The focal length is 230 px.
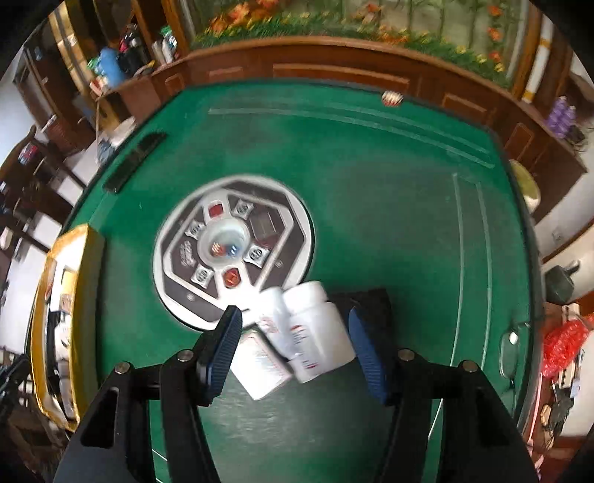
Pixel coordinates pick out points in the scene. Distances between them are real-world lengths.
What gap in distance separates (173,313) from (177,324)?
13mm

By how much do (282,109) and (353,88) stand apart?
0.167 meters

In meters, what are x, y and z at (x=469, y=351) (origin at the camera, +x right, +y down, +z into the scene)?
(0.172, 0.100, 0.162)

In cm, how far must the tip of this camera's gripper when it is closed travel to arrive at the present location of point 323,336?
2.3

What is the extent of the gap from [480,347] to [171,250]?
1.170 ft

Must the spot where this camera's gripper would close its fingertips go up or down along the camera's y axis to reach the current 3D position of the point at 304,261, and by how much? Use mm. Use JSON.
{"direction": "up", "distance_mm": 26}

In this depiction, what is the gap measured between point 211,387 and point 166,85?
1581 mm

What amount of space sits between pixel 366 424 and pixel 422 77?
119.2cm

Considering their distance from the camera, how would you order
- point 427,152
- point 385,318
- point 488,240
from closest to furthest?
point 385,318
point 488,240
point 427,152

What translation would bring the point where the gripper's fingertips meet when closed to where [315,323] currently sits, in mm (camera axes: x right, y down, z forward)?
(11, 9, 7)

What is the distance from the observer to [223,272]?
22.1 centimetres

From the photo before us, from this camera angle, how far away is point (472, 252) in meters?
0.207

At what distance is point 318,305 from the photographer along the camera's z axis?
5.53 inches

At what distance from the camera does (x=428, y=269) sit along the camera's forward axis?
0.204 metres

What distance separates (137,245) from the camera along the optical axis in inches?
9.73

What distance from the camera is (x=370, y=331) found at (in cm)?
8.8

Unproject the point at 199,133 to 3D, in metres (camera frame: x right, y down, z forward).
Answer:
(-0.173, -0.207, 0.343)

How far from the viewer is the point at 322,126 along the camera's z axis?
31.6 cm

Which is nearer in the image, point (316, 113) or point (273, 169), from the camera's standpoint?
point (273, 169)

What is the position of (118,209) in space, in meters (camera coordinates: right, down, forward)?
(-0.287, -0.066, 0.284)

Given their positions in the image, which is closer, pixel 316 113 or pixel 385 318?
pixel 385 318

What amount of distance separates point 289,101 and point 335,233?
29.9cm

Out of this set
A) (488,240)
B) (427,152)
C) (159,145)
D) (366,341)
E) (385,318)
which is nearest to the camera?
(366,341)

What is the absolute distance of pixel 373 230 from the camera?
0.229m

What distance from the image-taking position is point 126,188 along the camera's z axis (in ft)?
0.998

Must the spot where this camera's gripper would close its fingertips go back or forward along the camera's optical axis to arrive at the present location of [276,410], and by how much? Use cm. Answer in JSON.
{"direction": "forward", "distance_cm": 3.1}

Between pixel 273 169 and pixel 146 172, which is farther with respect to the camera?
pixel 146 172
